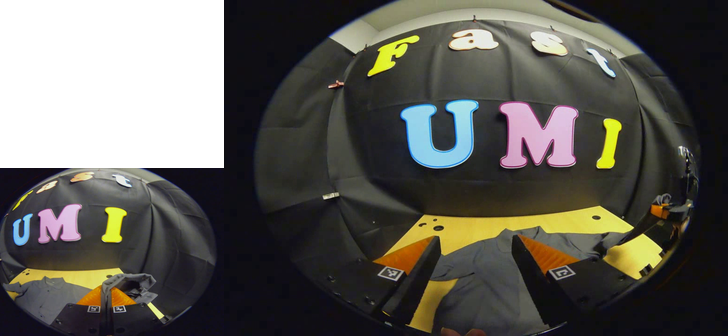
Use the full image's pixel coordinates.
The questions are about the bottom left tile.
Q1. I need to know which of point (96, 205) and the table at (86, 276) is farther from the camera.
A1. the table at (86, 276)

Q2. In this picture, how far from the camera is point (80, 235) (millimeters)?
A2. 489 mm

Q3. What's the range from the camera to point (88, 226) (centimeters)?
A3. 47.9 cm

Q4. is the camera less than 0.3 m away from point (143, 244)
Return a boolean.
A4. false

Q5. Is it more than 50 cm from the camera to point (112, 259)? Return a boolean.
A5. true

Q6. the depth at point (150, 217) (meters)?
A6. 0.594 m

